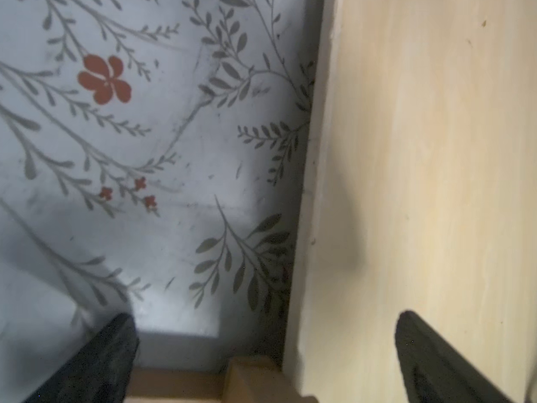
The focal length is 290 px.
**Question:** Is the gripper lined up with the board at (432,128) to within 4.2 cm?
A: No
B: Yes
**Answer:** A: No

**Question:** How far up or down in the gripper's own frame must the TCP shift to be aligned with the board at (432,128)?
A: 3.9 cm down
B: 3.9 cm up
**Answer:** B: 3.9 cm up

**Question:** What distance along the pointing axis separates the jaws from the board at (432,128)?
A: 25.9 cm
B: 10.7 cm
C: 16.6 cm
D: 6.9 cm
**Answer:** D: 6.9 cm

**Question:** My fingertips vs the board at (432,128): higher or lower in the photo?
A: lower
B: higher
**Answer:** A: lower

